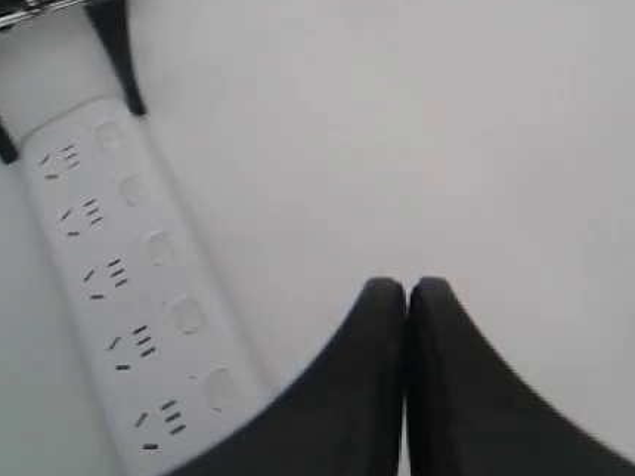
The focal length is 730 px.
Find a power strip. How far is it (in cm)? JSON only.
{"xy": [96, 269], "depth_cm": 39.2}
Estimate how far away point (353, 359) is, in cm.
8.7
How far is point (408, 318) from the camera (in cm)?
10.2
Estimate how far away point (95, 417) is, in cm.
38.0
